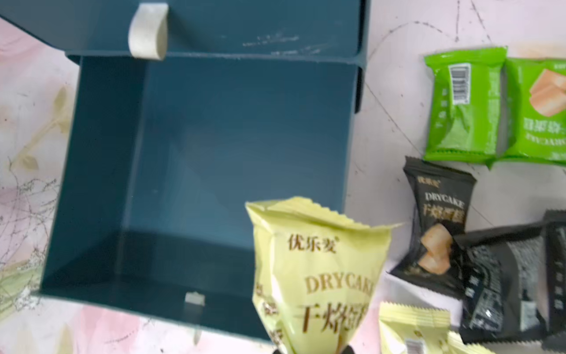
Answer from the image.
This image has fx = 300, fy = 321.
### the depth at the point at column 217, row 5?
Roughly 0.131 m.

### Between the point at column 327, row 306 and the point at column 143, row 254, how far is it?
Roughly 0.211 m.

### what is distance of the point at column 143, row 254 to the camera
Roughly 0.250 m.

### Report the depth value at the point at column 420, row 289.
Roughly 0.198 m.

### At what distance from the camera does the point at column 407, row 286 appear?
Roughly 0.200 m.

